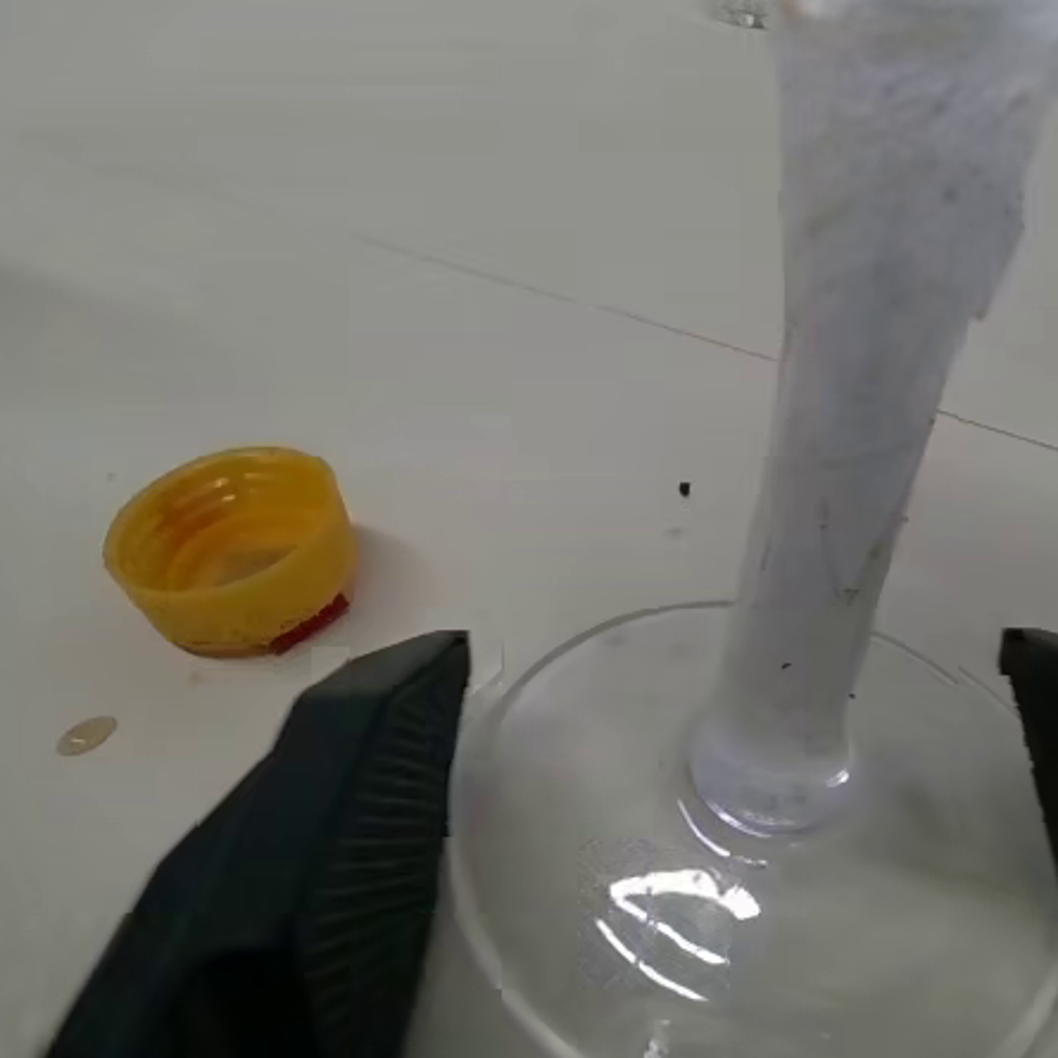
### the yellow cap at pixel (x=234, y=548), width
2.8 centimeters

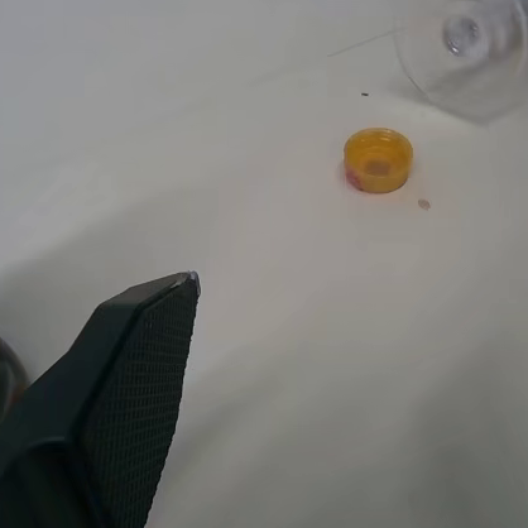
### the small yellow cap at pixel (x=379, y=153), width
2.8 centimeters

